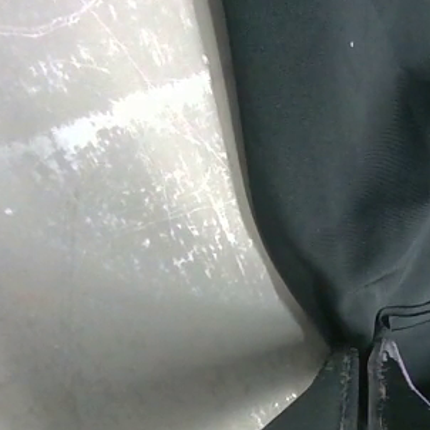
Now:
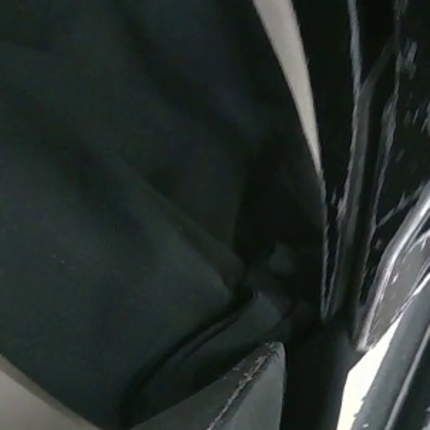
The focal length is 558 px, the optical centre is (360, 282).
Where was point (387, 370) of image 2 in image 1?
out of view
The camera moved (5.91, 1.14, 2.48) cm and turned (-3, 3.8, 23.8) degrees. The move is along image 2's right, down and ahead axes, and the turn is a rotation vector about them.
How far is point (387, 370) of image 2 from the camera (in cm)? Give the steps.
In image 1: out of view, so can't triangulate
Depth ≈ 22.5 cm
